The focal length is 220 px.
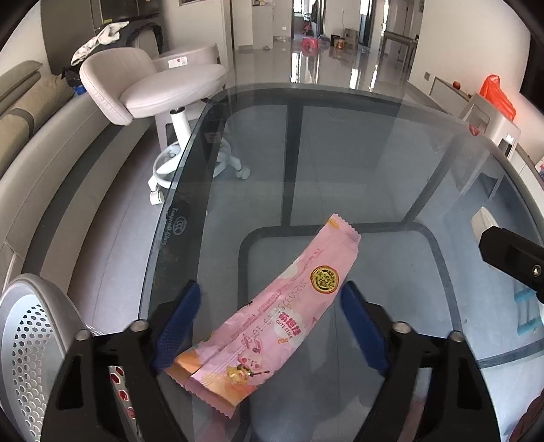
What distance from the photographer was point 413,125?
11.31 inches

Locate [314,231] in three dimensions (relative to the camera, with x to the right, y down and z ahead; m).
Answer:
(0.031, 0.007, 0.154)

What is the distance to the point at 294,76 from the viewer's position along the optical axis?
186.2 cm

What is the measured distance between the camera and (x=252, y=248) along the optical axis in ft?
0.471

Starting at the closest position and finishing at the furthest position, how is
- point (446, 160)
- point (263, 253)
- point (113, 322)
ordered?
point (263, 253) → point (446, 160) → point (113, 322)

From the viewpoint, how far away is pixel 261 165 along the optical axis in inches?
7.75

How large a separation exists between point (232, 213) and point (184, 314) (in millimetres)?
91

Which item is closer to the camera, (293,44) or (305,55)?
(305,55)

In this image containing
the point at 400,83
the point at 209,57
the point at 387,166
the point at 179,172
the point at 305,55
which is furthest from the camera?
the point at 305,55

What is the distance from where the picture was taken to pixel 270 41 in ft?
8.693

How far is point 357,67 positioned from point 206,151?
3433 mm

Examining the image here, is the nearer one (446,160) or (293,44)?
(446,160)

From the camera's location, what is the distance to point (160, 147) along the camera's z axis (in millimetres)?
864

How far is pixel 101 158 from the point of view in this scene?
1.722 ft

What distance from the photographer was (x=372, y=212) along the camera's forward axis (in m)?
0.167

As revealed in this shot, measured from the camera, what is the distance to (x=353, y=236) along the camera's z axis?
121mm

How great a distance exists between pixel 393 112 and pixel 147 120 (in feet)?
3.111

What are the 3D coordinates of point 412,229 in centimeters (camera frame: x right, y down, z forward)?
(12.0, 0.7, 15.6)

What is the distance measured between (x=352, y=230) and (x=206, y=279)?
0.315ft

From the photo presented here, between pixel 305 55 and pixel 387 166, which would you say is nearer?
pixel 387 166

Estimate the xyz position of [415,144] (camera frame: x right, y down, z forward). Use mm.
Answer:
(208, -113, 247)

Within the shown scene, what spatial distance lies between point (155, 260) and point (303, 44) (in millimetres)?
4383

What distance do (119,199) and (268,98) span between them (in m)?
0.766
